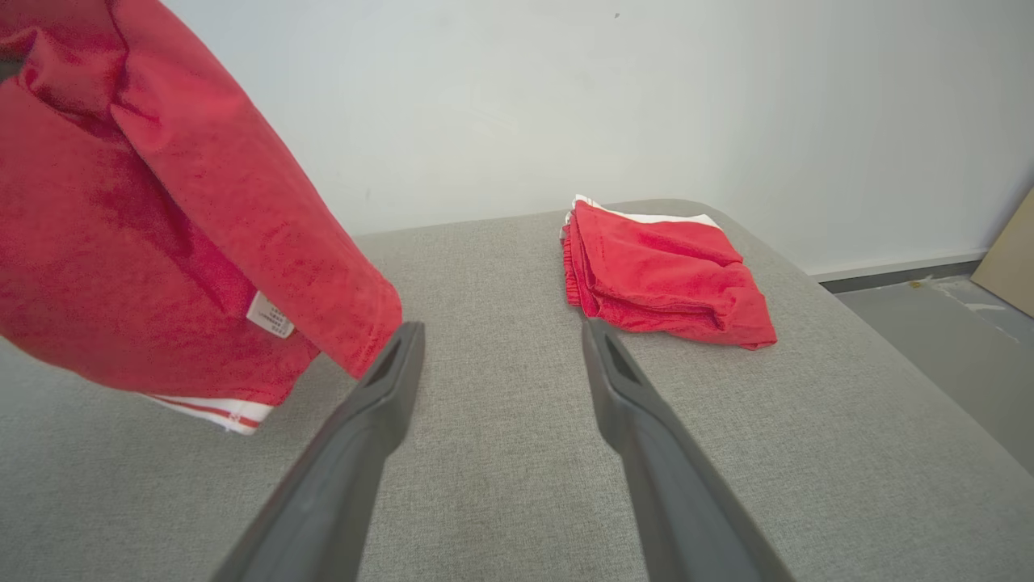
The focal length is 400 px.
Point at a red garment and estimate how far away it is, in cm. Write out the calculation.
Pixel: (658, 276)
Endpoints: (564, 257), (755, 286)
Apparent span = sqrt((755 - 564)^2 + (286 - 257)^2) = 193 px
Real span: about 15.1 cm
Distance from the camera = focal length * real span / apparent span = 400 * 15.1 / 193 = 31.3 cm
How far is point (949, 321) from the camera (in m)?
0.740
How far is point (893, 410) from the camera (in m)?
0.251
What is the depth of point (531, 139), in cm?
59.7
